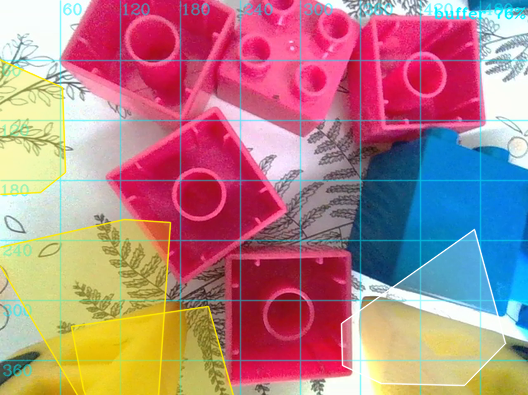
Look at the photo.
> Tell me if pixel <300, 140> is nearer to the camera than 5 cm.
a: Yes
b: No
b
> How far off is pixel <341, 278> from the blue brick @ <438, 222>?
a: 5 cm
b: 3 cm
b
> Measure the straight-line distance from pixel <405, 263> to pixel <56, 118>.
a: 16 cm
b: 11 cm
b
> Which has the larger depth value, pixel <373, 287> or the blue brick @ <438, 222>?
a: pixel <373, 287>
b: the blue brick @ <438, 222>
a
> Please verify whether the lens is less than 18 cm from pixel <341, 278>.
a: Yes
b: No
a
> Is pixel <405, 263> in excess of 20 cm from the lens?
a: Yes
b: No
b
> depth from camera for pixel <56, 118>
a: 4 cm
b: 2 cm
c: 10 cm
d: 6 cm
c
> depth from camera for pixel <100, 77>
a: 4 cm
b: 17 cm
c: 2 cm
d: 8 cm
d
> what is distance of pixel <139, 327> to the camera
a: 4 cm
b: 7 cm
b
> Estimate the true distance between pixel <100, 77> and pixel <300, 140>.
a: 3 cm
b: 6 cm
b
